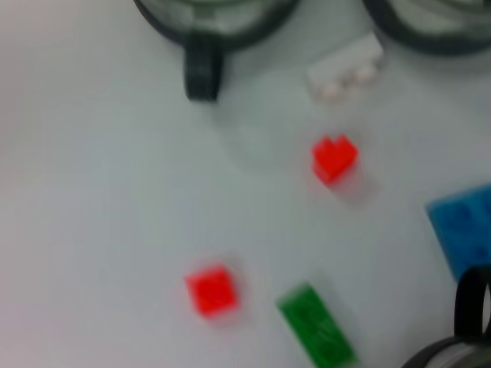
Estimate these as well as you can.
Question: To pan the camera from the white block located at [345, 69] toward the small red block located at [211, 290], which way should it not turn, left or right?
Answer: right

Question: Drag the white block located at [345, 69] horizontally toward the nearest side edge of the frame. Which of its sides is at the back, left or right?
Answer: left

